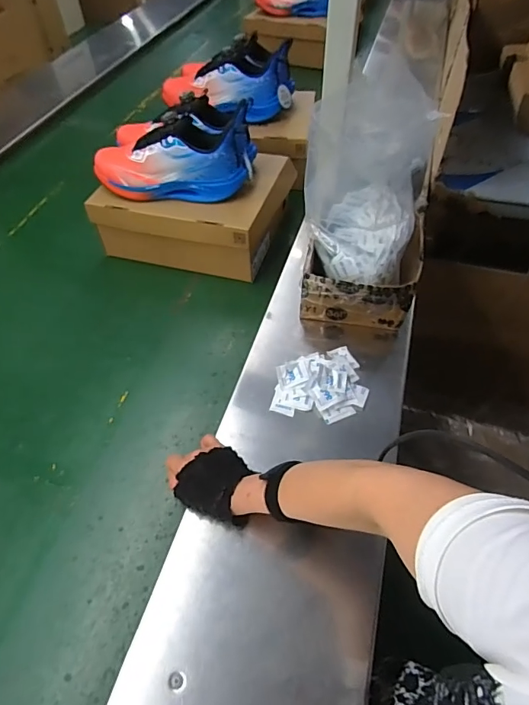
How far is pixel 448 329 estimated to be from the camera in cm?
123.9

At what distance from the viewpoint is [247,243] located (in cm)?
74.6

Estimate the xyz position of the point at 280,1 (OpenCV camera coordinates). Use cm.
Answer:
(5.1, -110.5, 139.2)

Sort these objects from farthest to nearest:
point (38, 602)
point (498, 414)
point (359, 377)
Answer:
point (498, 414)
point (359, 377)
point (38, 602)

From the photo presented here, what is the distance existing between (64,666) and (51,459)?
0.250 meters

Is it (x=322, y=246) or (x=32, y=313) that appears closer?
(x=322, y=246)

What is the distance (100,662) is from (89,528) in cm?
14.5

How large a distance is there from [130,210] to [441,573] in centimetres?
71.7

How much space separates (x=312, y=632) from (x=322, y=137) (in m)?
0.675

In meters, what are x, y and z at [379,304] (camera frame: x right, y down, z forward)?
(0.170, -0.071, 0.652)

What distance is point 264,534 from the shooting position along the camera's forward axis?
0.512 metres

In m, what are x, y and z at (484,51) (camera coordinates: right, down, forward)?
(0.593, -0.812, 1.197)

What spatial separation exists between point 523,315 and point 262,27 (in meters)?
1.217

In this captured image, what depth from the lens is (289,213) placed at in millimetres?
901

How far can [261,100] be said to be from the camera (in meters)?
0.910

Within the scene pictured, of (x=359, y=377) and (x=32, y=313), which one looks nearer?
(x=359, y=377)

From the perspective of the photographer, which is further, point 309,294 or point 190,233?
point 190,233

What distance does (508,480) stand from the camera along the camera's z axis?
2.431 feet

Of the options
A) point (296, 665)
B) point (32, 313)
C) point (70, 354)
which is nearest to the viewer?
point (296, 665)

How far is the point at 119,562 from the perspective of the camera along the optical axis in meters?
0.523

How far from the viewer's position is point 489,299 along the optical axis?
1.150 m

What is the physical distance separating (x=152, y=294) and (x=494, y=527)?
0.673m

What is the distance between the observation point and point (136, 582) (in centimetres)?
51.1
